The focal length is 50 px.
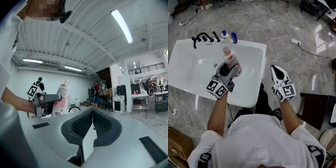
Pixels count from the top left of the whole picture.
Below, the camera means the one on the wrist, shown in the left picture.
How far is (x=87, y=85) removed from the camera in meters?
5.218

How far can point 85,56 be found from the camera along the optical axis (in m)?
2.536

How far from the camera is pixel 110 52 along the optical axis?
6.537ft

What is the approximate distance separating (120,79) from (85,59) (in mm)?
3050

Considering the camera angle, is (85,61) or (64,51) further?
(85,61)

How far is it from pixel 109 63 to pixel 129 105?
2.622 meters

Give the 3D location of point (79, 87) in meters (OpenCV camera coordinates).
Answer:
(-0.487, 0.358, 4.718)

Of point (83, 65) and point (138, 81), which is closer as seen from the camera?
point (83, 65)

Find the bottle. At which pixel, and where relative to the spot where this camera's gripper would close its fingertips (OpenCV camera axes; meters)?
(60, 99), offset (-0.121, 0.019, 0.117)

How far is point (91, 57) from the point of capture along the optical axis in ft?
8.402

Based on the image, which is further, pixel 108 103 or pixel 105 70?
pixel 105 70

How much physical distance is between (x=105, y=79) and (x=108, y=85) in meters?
0.608

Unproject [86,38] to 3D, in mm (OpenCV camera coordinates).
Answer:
(14, -1490, 1277)

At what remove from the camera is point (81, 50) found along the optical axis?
6.830 ft

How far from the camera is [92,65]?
345.1 centimetres

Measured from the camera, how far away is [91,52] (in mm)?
2160

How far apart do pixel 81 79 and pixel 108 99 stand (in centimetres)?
326.4

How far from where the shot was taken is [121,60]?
6.797ft
